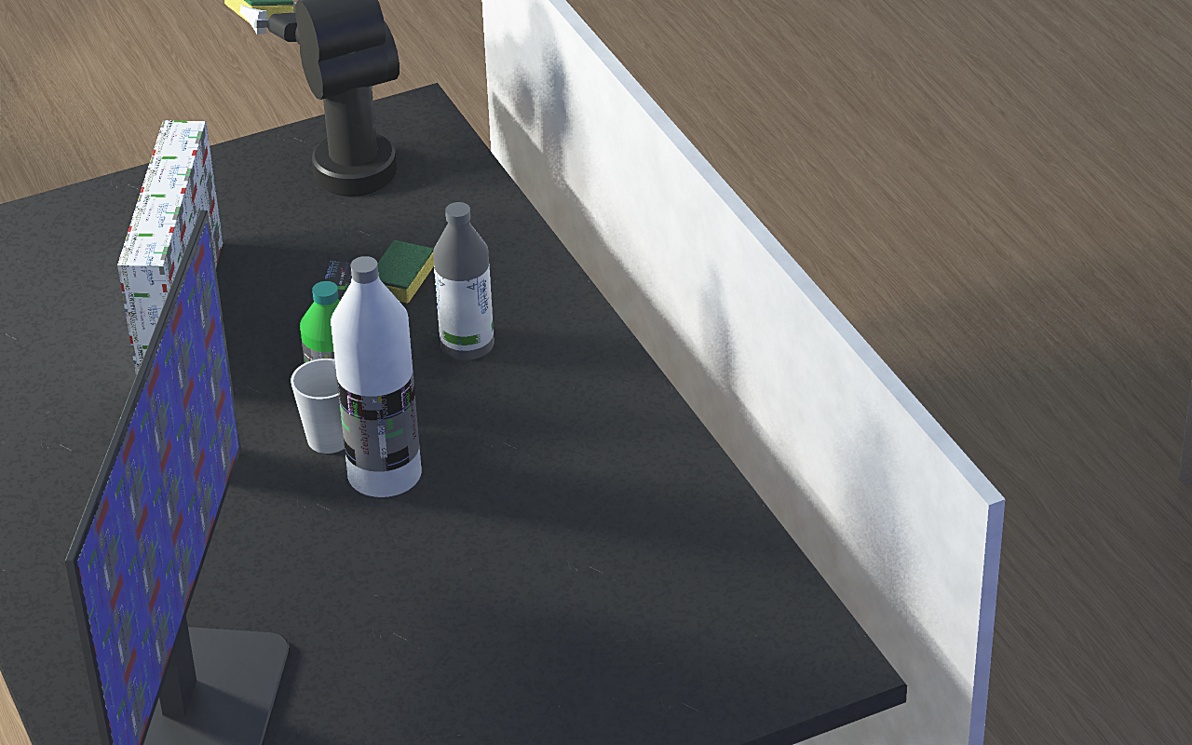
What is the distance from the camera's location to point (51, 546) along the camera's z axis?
3266mm

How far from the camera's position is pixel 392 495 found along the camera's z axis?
331.8 centimetres

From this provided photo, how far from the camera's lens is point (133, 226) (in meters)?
3.42

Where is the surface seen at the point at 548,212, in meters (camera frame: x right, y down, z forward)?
(-0.068, -0.225, 3.966)

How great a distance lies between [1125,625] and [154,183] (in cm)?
153.7

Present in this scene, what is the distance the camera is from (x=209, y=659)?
122.14 inches

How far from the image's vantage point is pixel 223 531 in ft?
10.76

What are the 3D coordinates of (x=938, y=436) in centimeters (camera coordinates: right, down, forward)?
(36.6, 6.8, 301.2)

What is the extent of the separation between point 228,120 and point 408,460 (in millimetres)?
1921

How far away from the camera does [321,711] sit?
3052mm

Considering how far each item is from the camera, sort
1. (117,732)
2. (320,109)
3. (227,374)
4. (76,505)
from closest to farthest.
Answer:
(117,732) < (227,374) < (76,505) < (320,109)

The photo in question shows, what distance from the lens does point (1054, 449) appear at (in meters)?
4.33

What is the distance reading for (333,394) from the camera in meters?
3.39

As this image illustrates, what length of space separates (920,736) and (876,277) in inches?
59.87

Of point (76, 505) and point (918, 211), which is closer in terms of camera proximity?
point (76, 505)

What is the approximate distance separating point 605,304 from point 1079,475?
1033 millimetres

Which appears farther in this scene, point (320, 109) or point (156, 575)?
point (320, 109)
